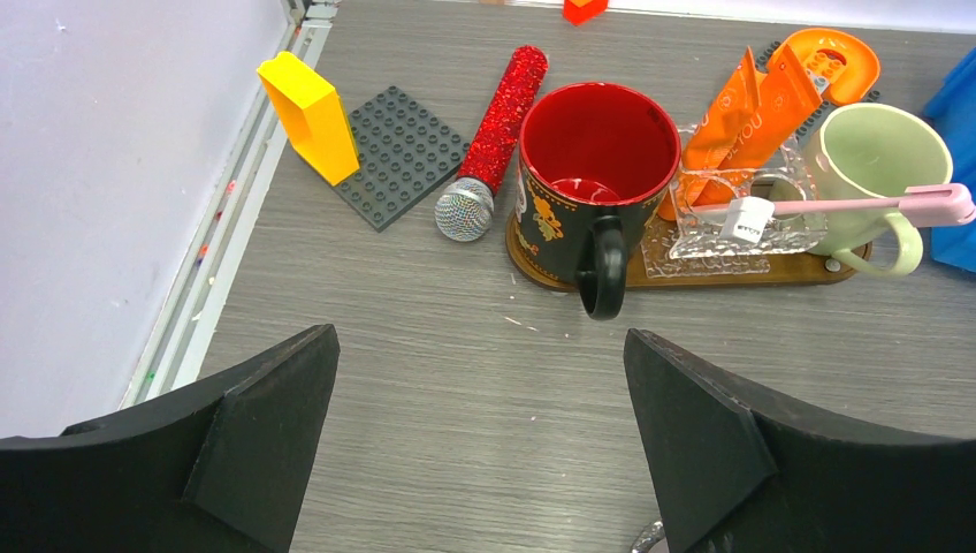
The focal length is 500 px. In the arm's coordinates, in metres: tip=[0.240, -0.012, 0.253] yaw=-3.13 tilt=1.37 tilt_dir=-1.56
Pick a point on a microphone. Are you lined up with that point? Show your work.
Microphone: pixel (465, 204)
Going straight down, the gripper lands at: (484, 462)
Offset right in the picture ≈ -0.015 m
Offset up in the picture ≈ 0.193 m
Picture right, in the arm's axes = (cos(yaw), sin(yaw)) = (cos(-3.13), sin(-3.13)) = (-1.000, -0.012)
Picture up, in the arm's axes = (-sin(yaw), cos(yaw)) = (0.012, -1.000)
Move = offset right · picture right + offset up · picture up = -0.015 · (-1.000, -0.012) + 0.193 · (0.012, -1.000) = (0.017, -0.193) m
Target = tip + move = (0.240, -0.012) + (0.017, -0.193) = (0.257, -0.205) m
Length of the move = √(0.017² + (-0.193)²) = 0.194 m
Lined up (within 0.02 m)? 0.194 ≥ 0.02, so no
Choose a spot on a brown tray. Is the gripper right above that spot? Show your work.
Brown tray: pixel (798, 270)
Going straight down, the gripper lands at: (484, 462)
Offset right in the picture ≈ 0.256 m
Offset up in the picture ≈ 0.140 m
Picture right, in the arm's axes = (cos(yaw), sin(yaw)) = (cos(-3.13), sin(-3.13)) = (-1.000, -0.012)
Picture up, in the arm's axes = (-sin(yaw), cos(yaw)) = (0.012, -1.000)
Move = offset right · picture right + offset up · picture up = 0.256 · (-1.000, -0.012) + 0.140 · (0.012, -1.000) = (-0.254, -0.143) m
Target = tip + move = (0.240, -0.012) + (-0.254, -0.143) = (-0.014, -0.155) m
Length of the move = √((-0.254)² + (-0.143)²) = 0.291 m
Lined up (within 0.02 m)? 0.291 ≥ 0.02, so no
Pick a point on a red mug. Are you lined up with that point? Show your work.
Red mug: pixel (597, 137)
Going straight down, the gripper lands at: (484, 462)
Offset right in the picture ≈ 0.089 m
Offset up in the picture ≈ 0.220 m
Picture right, in the arm's axes = (cos(yaw), sin(yaw)) = (cos(-3.13), sin(-3.13)) = (-1.000, -0.012)
Picture up, in the arm's axes = (-sin(yaw), cos(yaw)) = (0.012, -1.000)
Move = offset right · picture right + offset up · picture up = 0.089 · (-1.000, -0.012) + 0.220 · (0.012, -1.000) = (-0.086, -0.221) m
Target = tip + move = (0.240, -0.012) + (-0.086, -0.221) = (0.154, -0.233) m
Length of the move = √((-0.086)² + (-0.221)²) = 0.237 m
Lined up (within 0.02 m)? 0.237 ≥ 0.02, so no
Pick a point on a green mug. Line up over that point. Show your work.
Green mug: pixel (876, 152)
Going straight down, the gripper lands at: (484, 462)
Offset right in the picture ≈ 0.305 m
Offset up in the picture ≈ 0.209 m
Picture right, in the arm's axes = (cos(yaw), sin(yaw)) = (cos(-3.13), sin(-3.13)) = (-1.000, -0.012)
Picture up, in the arm's axes = (-sin(yaw), cos(yaw)) = (0.012, -1.000)
Move = offset right · picture right + offset up · picture up = 0.305 · (-1.000, -0.012) + 0.209 · (0.012, -1.000) = (-0.302, -0.213) m
Target = tip + move = (0.240, -0.012) + (-0.302, -0.213) = (-0.062, -0.225) m
Length of the move = √((-0.302)² + (-0.213)²) = 0.370 m
Lined up before moving (within 0.02 m)? 0.370 ≥ 0.02, so no
